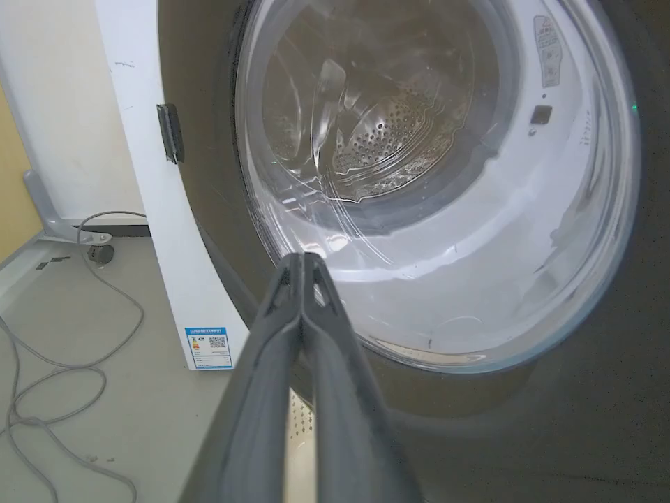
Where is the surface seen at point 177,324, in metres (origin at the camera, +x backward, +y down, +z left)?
(-0.549, 0.121, 0.260)

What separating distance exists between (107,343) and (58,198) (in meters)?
0.537

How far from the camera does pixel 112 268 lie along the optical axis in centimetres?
90.7

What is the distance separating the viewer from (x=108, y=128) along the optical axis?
0.844m

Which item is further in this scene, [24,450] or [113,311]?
[113,311]

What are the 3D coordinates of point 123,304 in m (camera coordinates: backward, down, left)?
(-0.793, 0.131, 0.515)

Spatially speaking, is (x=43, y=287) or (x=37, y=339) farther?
(x=43, y=287)

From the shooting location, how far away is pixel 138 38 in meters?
0.322

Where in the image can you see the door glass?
(438,175)

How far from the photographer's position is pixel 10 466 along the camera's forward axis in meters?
0.486

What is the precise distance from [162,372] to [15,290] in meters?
0.548

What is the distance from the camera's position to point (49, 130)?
0.825 m

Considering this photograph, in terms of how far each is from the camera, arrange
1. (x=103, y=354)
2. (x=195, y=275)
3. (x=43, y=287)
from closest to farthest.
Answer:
1. (x=195, y=275)
2. (x=103, y=354)
3. (x=43, y=287)

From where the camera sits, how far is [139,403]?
0.591 m

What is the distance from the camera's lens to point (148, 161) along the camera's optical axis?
0.393 meters

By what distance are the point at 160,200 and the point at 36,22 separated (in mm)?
701

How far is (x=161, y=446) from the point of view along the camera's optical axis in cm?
53.3

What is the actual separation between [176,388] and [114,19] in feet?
1.913
